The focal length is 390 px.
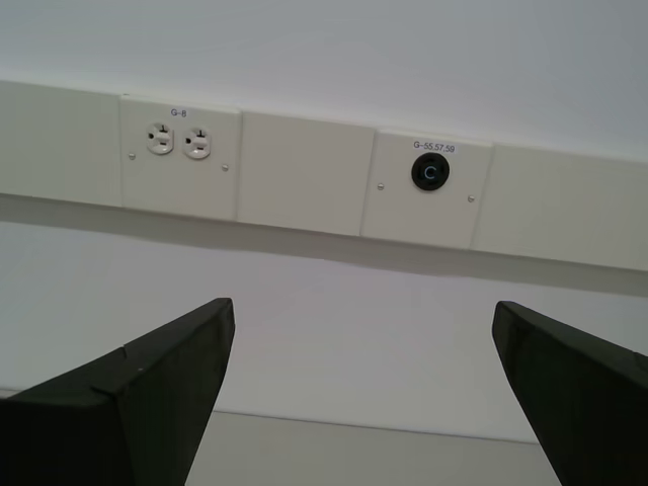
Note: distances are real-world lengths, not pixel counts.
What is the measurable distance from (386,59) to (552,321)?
41.3 cm

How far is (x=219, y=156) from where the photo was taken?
16.73 inches

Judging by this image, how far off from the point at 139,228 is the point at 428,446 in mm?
504

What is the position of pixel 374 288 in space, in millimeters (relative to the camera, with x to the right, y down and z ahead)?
(58, 58, 532)

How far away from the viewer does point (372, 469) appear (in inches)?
20.16

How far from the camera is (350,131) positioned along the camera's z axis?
41.9 centimetres

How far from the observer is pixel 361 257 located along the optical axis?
517mm

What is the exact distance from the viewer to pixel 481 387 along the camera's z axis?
0.59 meters

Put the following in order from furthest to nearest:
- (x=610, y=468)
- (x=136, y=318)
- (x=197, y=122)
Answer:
1. (x=136, y=318)
2. (x=197, y=122)
3. (x=610, y=468)

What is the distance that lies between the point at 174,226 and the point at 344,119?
253 millimetres

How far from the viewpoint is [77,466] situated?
0.05 meters

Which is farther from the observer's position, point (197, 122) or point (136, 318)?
point (136, 318)

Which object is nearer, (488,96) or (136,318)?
(488,96)

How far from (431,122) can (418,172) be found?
72 millimetres

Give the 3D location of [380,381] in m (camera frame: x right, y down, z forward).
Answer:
(0.073, 0.202, 0.580)

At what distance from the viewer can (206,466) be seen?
1.579ft

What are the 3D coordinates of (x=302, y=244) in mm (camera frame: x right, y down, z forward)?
(-37, -1, 510)

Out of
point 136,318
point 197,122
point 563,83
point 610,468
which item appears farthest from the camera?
point 136,318

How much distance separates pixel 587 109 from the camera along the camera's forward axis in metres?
0.46

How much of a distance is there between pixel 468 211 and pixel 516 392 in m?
0.38

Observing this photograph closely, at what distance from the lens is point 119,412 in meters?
0.06

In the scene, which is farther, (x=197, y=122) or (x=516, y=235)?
(x=516, y=235)

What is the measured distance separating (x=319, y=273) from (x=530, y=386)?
43.9 centimetres
